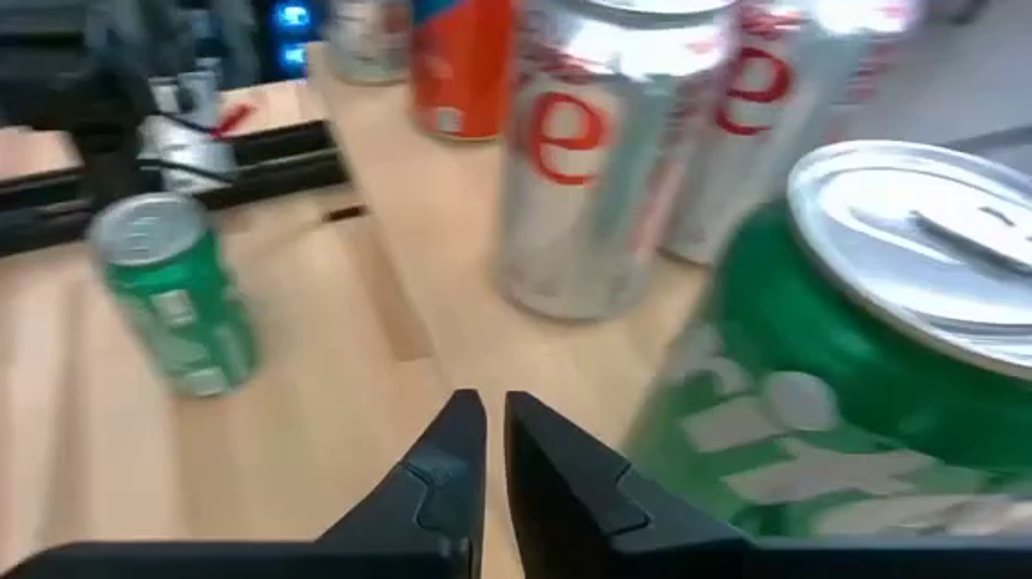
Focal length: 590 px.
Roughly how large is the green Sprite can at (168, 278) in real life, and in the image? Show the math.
True span ≈ 12.5 cm
Edge pixels: (135, 197), (216, 392)
Span in the image = √((216 - 135)² + (392 - 197)²) = 211 px
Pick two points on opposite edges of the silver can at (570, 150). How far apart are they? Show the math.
True span ≈ 5.7 cm
Edge pixels: (508, 143), (684, 163)
Span in the image = √((684 - 508)² + (163 - 143)²) = 177 px
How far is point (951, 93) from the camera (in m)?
2.204
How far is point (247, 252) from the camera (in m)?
0.463
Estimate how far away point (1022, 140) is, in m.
2.014
